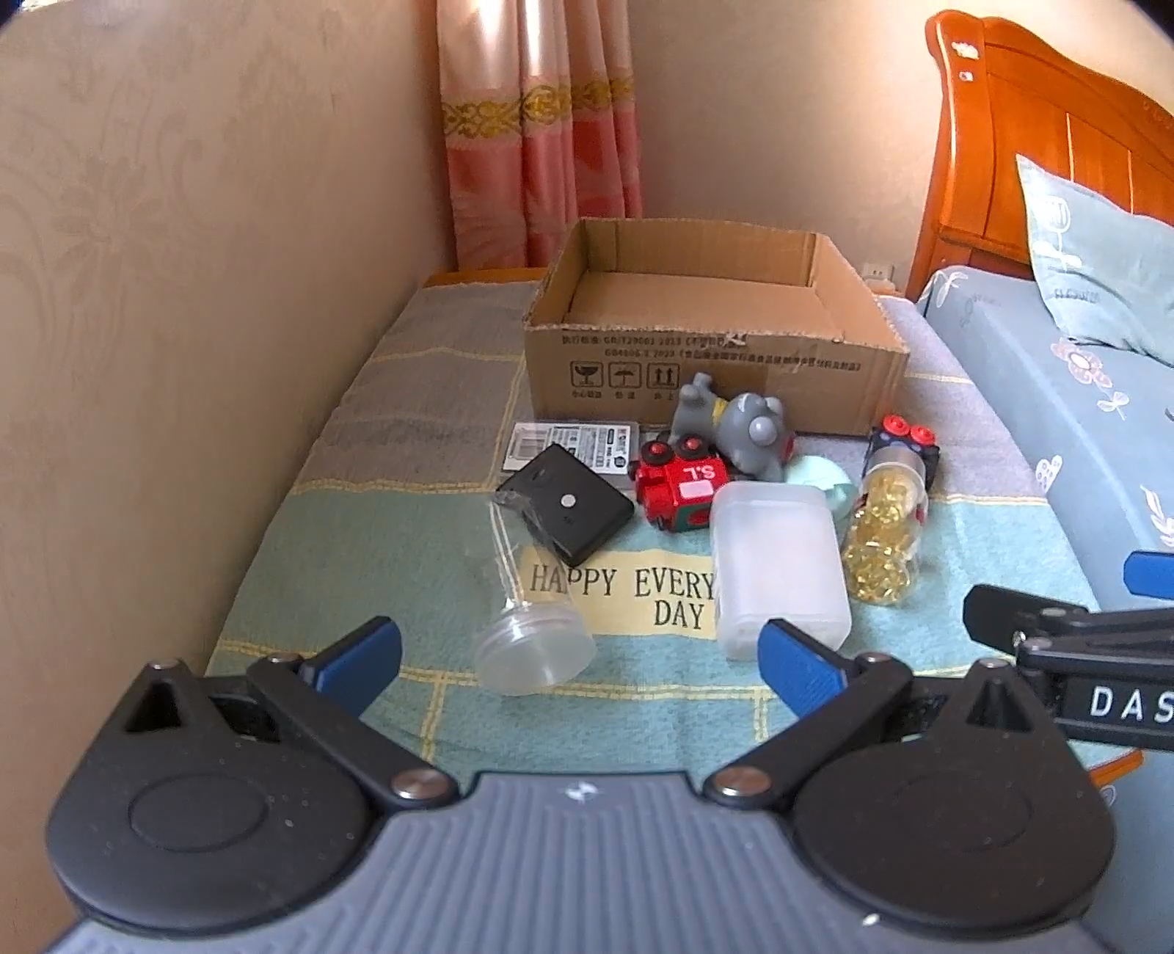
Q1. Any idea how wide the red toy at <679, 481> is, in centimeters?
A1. 5.3 centimeters

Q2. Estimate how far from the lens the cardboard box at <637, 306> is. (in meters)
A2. 0.472 meters

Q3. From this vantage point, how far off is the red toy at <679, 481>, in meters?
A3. 0.297 meters

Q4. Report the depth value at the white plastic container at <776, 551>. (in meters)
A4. 0.246 meters

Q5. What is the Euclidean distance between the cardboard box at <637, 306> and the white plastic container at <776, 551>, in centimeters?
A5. 30.2 centimeters

